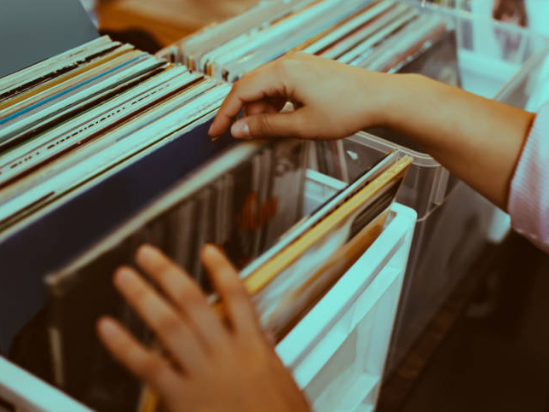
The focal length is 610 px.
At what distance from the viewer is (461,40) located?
1.08 m

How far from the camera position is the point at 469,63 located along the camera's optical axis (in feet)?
3.55

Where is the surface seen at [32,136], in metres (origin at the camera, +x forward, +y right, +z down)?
(0.57, -0.22, -0.07)

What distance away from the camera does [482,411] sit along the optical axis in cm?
96

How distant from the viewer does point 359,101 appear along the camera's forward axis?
0.67 m

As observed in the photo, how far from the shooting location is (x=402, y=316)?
889mm

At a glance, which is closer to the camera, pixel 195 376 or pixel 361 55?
pixel 195 376

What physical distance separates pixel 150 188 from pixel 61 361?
0.18m

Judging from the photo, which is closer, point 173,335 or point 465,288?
point 173,335

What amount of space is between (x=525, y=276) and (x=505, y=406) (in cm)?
46

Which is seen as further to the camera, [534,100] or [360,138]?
[534,100]

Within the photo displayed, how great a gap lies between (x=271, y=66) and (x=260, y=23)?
26cm

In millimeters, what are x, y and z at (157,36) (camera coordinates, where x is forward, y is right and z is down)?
(1143, -218, -317)

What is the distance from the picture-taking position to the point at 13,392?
18.3 inches

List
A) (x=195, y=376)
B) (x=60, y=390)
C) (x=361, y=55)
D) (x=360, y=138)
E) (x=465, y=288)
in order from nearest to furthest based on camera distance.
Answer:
(x=195, y=376), (x=60, y=390), (x=360, y=138), (x=361, y=55), (x=465, y=288)

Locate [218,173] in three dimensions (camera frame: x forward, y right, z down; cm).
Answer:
(50, -5, -3)

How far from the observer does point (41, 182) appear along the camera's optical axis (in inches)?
20.5

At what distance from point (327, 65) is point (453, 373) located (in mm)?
694

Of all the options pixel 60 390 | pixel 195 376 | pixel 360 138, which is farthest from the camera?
pixel 360 138

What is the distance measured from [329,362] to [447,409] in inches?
18.7

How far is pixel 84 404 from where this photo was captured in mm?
490

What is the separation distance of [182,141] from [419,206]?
0.32 m

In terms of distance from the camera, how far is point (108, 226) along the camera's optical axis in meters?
0.55
